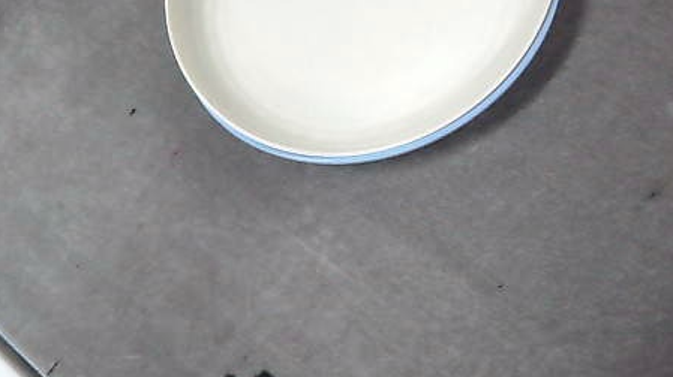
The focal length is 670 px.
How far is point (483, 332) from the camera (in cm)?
30.8
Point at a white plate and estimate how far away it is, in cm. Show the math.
Position in the image: (361, 6)
Endpoints: (167, 20), (552, 20)
Size in the image = 552 - 167 = 385 px
True size: about 20.3 cm
Depth = focal length * true size / size in the image = 670 * 20.3 / 385 = 35.3 cm
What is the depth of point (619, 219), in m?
0.301
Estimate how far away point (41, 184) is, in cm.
41.7
